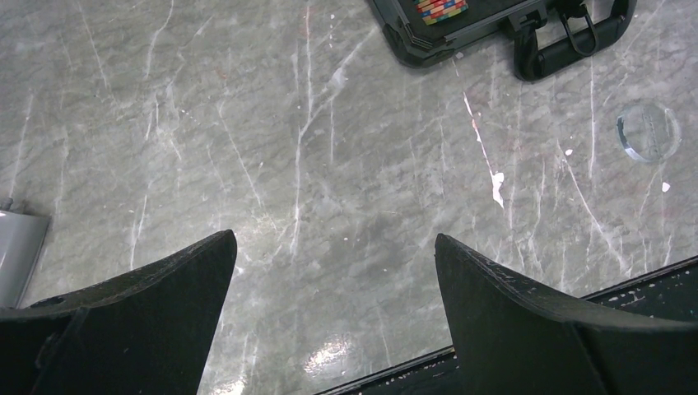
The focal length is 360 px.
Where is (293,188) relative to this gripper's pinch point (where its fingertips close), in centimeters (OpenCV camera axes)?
(-4.2, -2.7, 16.5)

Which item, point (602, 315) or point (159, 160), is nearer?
point (602, 315)

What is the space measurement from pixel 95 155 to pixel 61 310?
0.292 m

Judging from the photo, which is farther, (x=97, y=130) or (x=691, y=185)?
(x=691, y=185)

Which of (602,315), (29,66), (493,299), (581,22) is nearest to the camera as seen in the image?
(602,315)

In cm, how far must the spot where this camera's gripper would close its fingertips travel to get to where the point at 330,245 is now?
16.5

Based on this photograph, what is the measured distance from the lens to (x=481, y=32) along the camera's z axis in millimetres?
310

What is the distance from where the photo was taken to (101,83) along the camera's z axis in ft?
1.009

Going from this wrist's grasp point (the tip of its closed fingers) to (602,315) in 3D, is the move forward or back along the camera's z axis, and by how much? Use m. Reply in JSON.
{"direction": "back", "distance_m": 0.080}

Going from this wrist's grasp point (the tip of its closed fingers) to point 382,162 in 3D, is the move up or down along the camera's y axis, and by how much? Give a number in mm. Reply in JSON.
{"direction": "up", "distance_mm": 51}

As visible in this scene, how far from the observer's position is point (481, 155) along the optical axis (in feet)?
1.100

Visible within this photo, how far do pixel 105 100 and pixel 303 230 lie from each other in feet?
0.675

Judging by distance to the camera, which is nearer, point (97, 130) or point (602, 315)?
point (602, 315)

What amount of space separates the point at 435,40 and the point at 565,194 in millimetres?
194

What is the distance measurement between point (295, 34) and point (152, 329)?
1.003 feet

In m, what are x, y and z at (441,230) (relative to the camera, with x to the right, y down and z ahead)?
(0.085, 0.028, 0.324)

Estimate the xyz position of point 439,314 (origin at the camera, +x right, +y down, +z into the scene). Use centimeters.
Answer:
(8.1, 10.2, 31.5)

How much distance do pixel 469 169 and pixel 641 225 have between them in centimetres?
18.2

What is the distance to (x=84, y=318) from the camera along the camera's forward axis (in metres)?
0.065

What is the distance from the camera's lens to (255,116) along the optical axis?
318 millimetres

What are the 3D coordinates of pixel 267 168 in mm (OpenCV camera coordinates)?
(-71, -28, 314)

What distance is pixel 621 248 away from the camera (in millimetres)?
339

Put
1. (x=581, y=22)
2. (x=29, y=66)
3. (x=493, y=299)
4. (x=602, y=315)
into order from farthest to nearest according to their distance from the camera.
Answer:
1. (x=581, y=22)
2. (x=29, y=66)
3. (x=493, y=299)
4. (x=602, y=315)

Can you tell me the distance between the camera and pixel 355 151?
32.4 centimetres

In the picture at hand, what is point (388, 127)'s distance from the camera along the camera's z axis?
0.329 metres

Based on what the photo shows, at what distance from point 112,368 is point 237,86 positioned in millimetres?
286

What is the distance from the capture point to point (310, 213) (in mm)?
314
